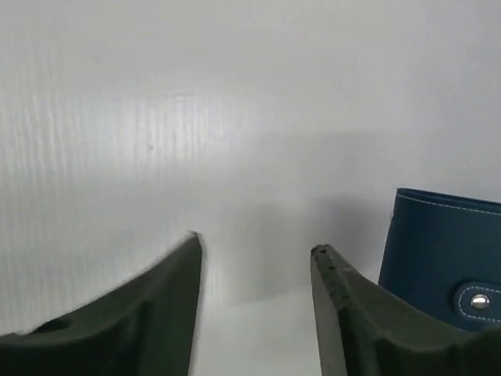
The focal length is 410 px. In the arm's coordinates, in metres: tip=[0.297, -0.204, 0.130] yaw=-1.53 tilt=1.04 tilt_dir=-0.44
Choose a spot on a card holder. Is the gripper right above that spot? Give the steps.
Card holder: at (458, 254)
Going straight down, the gripper lands at: (146, 233)
Offset right in the image ≈ 0.120 m
Offset up in the image ≈ -0.010 m
Image right, in the arm's axes = (cos(yaw), sin(yaw)) = (cos(-1.53), sin(-1.53)) = (0.041, -0.999)
Image up, in the arm's axes = (-sin(yaw), cos(yaw)) = (0.999, 0.041)
Move = offset right · image right + offset up · image up = 0.120 · (0.041, -0.999) + (-0.010) · (0.999, 0.041) = (-0.005, -0.120) m
Goal = tip + move = (0.297, -0.204) + (-0.005, -0.120) = (0.292, -0.324) m
Distance to move = √((-0.005)² + (-0.120)²) = 0.120 m
Lined up (within 0.02 m)? 0.120 ≥ 0.02, so no
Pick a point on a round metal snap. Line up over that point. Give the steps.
Round metal snap: at (479, 301)
Going straight down, the gripper lands at: (146, 233)
Offset right in the image ≈ 0.130 m
Offset up in the image ≈ -0.034 m
Image right, in the arm's axes = (cos(yaw), sin(yaw)) = (cos(-1.53), sin(-1.53)) = (0.041, -0.999)
Image up, in the arm's axes = (-sin(yaw), cos(yaw)) = (0.999, 0.041)
Move = offset right · image right + offset up · image up = 0.130 · (0.041, -0.999) + (-0.034) · (0.999, 0.041) = (-0.029, -0.131) m
Goal = tip + move = (0.297, -0.204) + (-0.029, -0.131) = (0.268, -0.335) m
Distance to move = √((-0.029)² + (-0.131)²) = 0.134 m
Lined up before moving (within 0.02 m)? 0.134 ≥ 0.02, so no
